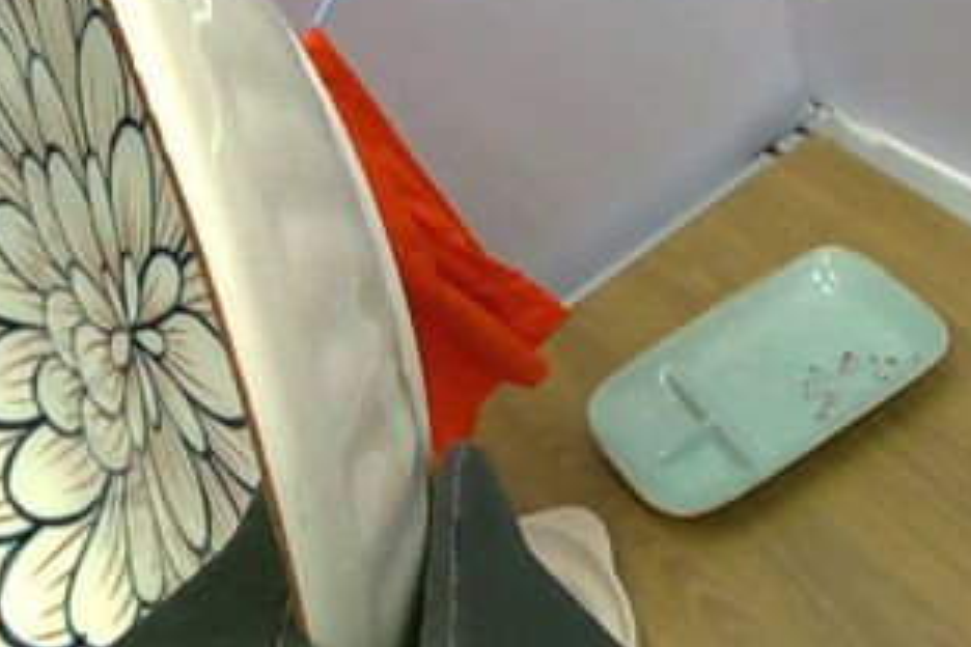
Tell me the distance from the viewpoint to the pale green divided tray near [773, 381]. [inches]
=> Around 31.4 in.
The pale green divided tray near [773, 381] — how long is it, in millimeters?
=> It comes to about 220 mm.
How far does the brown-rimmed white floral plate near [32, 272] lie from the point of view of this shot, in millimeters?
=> Estimated at 232 mm.
